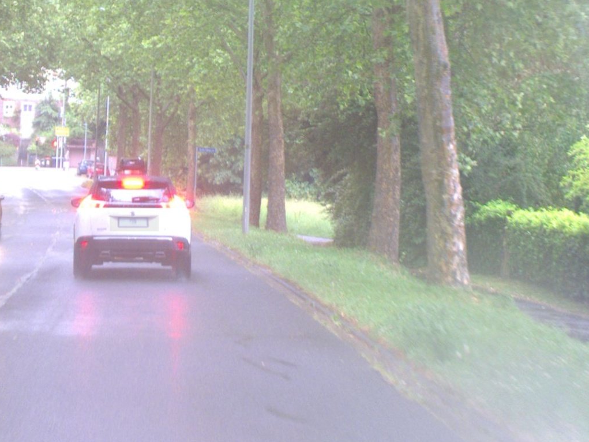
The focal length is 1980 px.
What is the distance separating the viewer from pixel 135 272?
28838mm

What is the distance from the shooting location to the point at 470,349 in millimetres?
15489

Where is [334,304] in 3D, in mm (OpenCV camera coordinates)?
(466, 966, 23081)

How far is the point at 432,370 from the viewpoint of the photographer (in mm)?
15219

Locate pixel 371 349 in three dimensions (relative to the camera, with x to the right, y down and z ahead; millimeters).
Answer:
(661, 1102, 17121)

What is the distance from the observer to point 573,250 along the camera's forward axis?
49367mm

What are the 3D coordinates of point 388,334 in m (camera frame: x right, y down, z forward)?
(0.87, 1.05, 18.39)

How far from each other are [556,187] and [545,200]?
0.66 meters

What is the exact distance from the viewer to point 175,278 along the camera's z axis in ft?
89.7

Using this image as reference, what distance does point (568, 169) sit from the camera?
66.3 metres

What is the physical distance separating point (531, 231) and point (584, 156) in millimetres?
5755

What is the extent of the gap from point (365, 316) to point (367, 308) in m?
0.53

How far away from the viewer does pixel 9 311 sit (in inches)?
800

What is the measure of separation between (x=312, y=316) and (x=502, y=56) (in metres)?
17.4

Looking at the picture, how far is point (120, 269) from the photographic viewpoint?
2854 cm

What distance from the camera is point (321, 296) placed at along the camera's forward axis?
80.1 ft
